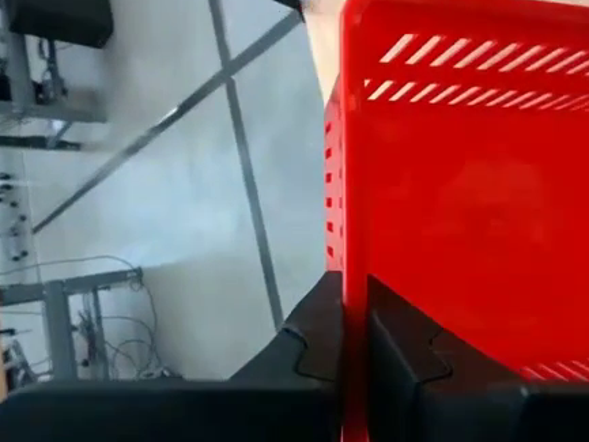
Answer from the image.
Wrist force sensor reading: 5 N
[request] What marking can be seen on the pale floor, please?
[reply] Dark crossing lines.
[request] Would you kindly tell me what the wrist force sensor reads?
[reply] The wrist force sensor reads 5 N.
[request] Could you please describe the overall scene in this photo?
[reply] A dark gripper is positioned at the rim of a bright red plastic container on the right. Beyond it is a pale floor crossed by dark lines, with dark equipment, frames and loose cables along the left side.
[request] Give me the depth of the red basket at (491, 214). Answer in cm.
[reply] ~19 centimeters
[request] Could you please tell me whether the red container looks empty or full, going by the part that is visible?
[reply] It looks empty.
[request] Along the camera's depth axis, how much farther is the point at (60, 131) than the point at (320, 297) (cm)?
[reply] ~310 centimeters
